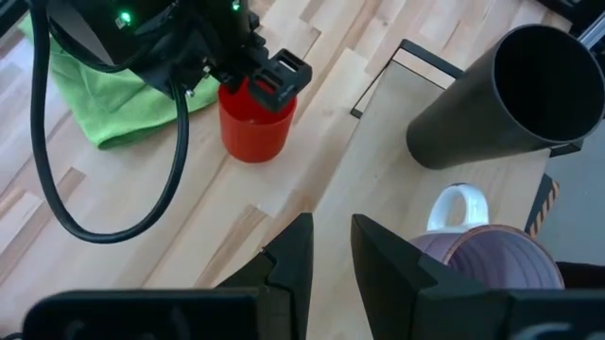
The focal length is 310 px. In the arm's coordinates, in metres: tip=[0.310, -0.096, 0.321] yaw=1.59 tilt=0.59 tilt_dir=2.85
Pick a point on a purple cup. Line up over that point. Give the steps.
Purple cup: at (490, 251)
Where the gripper would land: (267, 236)
Error right in the image ≈ 0.156 m
Error up in the image ≈ -0.014 m
Image right, in the arm's axes = (cos(yaw), sin(yaw)) = (cos(1.59), sin(1.59)) = (-0.019, 1.000)
Image up, in the arm's axes = (-sin(yaw), cos(yaw)) = (-1.000, -0.019)
Move = error right * image right + error up * image up = 0.156 * (-0.019, 1.000) + (-0.014) * (-1.000, -0.019) = (0.011, 0.156) m
Goal = tip + move = (0.310, -0.096) + (0.011, 0.156) = (0.321, 0.060) m
Distance to move = sqrt(0.011^2 + 0.156^2) = 0.156 m
Already lined up (within 0.02 m)? 0.156 >= 0.02, so no
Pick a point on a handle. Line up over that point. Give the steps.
Handle: at (475, 201)
Where the gripper would land: (267, 236)
Error right in the image ≈ 0.126 m
Error up in the image ≈ 0.021 m
Image right, in the arm's axes = (cos(yaw), sin(yaw)) = (cos(1.59), sin(1.59)) = (-0.019, 1.000)
Image up, in the arm's axes = (-sin(yaw), cos(yaw)) = (-1.000, -0.019)
Move = error right * image right + error up * image up = 0.126 * (-0.019, 1.000) + 0.021 * (-1.000, -0.019) = (-0.023, 0.126) m
Goal = tip + move = (0.310, -0.096) + (-0.023, 0.126) = (0.287, 0.030) m
Distance to move = sqrt((-0.023)^2 + 0.126^2) = 0.128 m
Already lined up (within 0.02 m)? 0.128 >= 0.02, so no
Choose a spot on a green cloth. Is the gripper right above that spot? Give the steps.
Green cloth: at (120, 109)
Where the gripper would land: (267, 236)
Error right in the image ≈ -0.202 m
Error up in the image ≈ 0.170 m
Image right, in the arm's axes = (cos(yaw), sin(yaw)) = (cos(1.59), sin(1.59)) = (-0.019, 1.000)
Image up, in the arm's axes = (-sin(yaw), cos(yaw)) = (-1.000, -0.019)
Move = error right * image right + error up * image up = -0.202 * (-0.019, 1.000) + 0.170 * (-1.000, -0.019) = (-0.166, -0.205) m
Goal = tip + move = (0.310, -0.096) + (-0.166, -0.205) = (0.144, -0.301) m
Distance to move = sqrt((-0.166)^2 + (-0.205)^2) = 0.264 m
Lined up (within 0.02 m)? 0.264 >= 0.02, so no
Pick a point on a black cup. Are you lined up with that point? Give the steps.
Black cup: at (522, 105)
Where the gripper would land: (267, 236)
Error right in the image ≈ 0.172 m
Error up in the image ≈ 0.094 m
Image right, in the arm's axes = (cos(yaw), sin(yaw)) = (cos(1.59), sin(1.59)) = (-0.019, 1.000)
Image up, in the arm's axes = (-sin(yaw), cos(yaw)) = (-1.000, -0.019)
Move = error right * image right + error up * image up = 0.172 * (-0.019, 1.000) + 0.094 * (-1.000, -0.019) = (-0.097, 0.170) m
Goal = tip + move = (0.310, -0.096) + (-0.097, 0.170) = (0.213, 0.074) m
Distance to move = sqrt((-0.097)^2 + 0.170^2) = 0.196 m
Lined up (within 0.02 m)? 0.196 >= 0.02, so no
